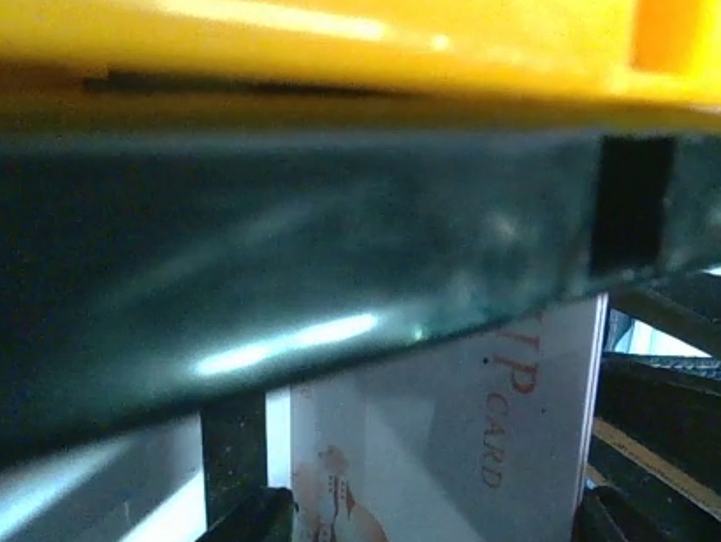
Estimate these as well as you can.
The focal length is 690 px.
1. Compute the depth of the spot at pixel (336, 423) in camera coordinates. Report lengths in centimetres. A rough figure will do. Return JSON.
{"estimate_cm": 11}
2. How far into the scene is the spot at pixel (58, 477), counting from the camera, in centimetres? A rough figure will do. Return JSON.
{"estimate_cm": 10}
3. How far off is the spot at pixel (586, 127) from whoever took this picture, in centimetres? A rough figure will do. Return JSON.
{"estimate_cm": 3}
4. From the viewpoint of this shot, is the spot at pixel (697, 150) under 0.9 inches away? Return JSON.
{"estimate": false}
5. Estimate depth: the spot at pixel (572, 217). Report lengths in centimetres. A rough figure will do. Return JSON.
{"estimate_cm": 3}
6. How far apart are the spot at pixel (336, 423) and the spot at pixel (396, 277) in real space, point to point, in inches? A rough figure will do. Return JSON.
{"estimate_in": 4}
